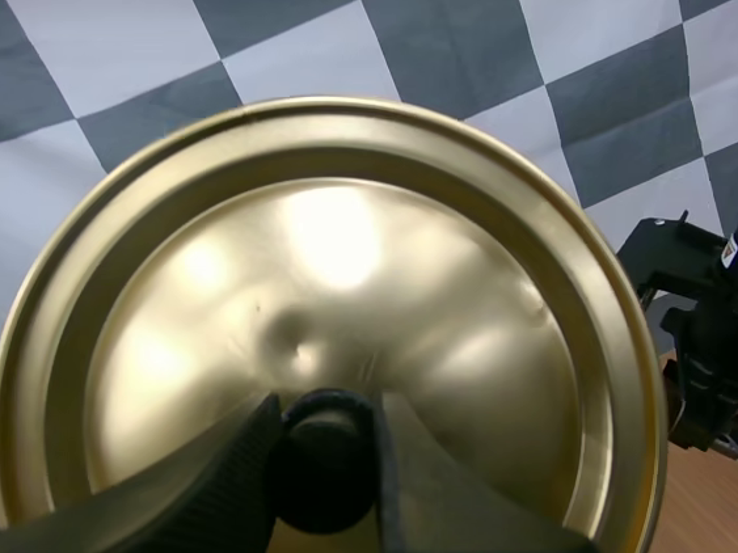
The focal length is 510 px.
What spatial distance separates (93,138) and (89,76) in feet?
0.20

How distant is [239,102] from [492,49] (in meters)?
0.28

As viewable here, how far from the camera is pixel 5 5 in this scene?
50.4 cm

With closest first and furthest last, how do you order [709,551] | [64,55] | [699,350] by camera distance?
[699,350] < [709,551] < [64,55]

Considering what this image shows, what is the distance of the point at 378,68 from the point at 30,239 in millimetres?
414

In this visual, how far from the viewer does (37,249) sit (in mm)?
555

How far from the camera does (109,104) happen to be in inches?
20.91

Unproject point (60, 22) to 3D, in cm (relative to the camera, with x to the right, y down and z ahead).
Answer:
(-30.3, -25.0, 51.0)

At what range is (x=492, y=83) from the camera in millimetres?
556

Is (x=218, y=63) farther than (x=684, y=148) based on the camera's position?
No

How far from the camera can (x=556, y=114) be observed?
569 millimetres

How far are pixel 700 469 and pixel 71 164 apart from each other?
730 mm

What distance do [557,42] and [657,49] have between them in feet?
0.38

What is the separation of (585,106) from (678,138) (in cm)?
12.4

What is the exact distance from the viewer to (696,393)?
1.008 feet

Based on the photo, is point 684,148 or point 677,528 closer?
point 677,528

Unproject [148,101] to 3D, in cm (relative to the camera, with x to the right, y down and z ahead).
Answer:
(-22.9, -18.2, 53.6)

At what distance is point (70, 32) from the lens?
1.679ft

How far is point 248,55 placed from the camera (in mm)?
534

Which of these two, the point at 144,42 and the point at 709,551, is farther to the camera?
the point at 144,42

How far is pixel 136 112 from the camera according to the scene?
1.760ft

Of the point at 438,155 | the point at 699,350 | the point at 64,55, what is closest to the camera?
the point at 438,155

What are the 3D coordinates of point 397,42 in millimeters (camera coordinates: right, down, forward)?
(31, -247, 540)
